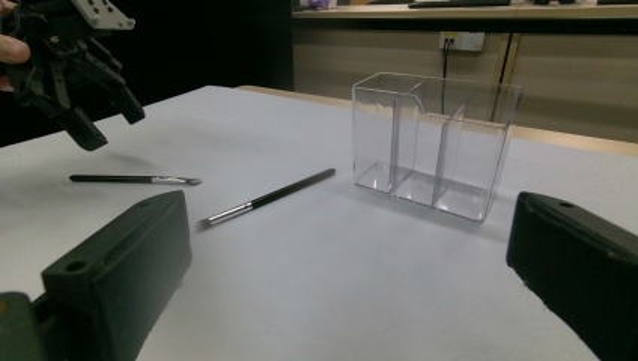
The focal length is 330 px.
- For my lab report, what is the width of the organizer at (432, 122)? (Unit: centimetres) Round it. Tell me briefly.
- Around 13 centimetres, I'd say.
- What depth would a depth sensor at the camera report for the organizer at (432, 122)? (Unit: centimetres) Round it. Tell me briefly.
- About 26 centimetres.
